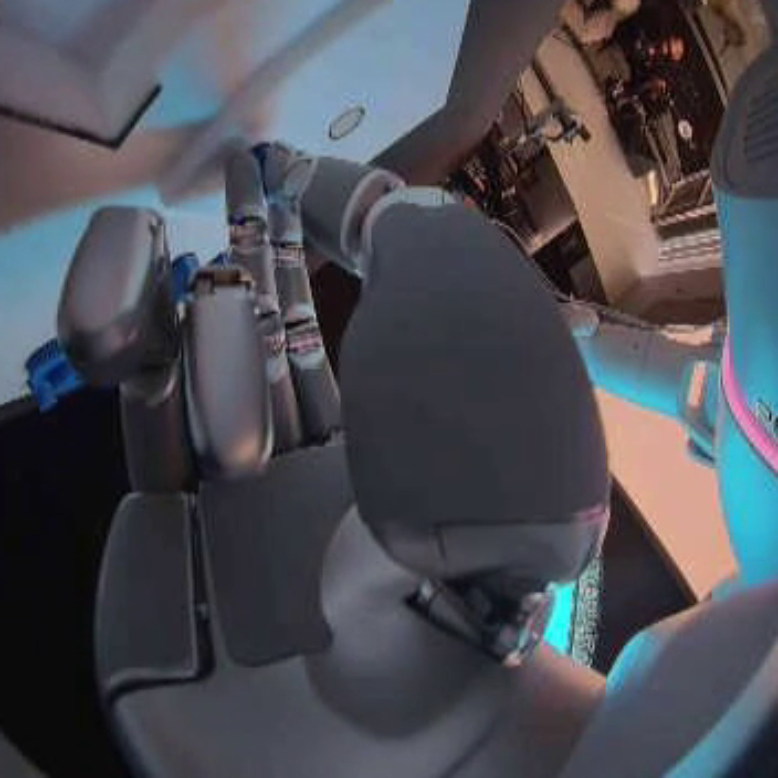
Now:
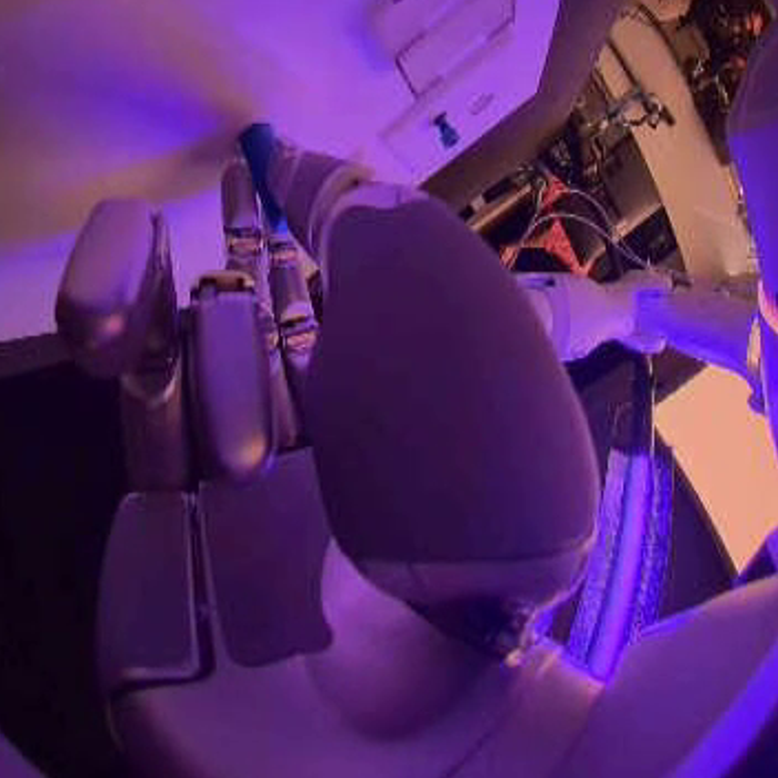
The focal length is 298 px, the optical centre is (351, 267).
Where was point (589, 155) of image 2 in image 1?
[506, 173]
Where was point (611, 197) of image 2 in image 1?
[527, 211]
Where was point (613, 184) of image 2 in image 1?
[529, 197]
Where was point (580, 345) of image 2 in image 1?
hidden
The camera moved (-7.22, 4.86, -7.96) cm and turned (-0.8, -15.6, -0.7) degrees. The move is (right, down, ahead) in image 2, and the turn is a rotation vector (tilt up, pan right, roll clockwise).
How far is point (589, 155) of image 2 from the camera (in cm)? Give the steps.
In image 1: (506, 173)
Lens distortion: too large to triangulate
Estimated depth ≈ 52.7 cm
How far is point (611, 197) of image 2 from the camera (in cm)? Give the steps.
In image 1: (527, 211)
Lens distortion: too large to triangulate
Estimated depth ≈ 108.8 cm
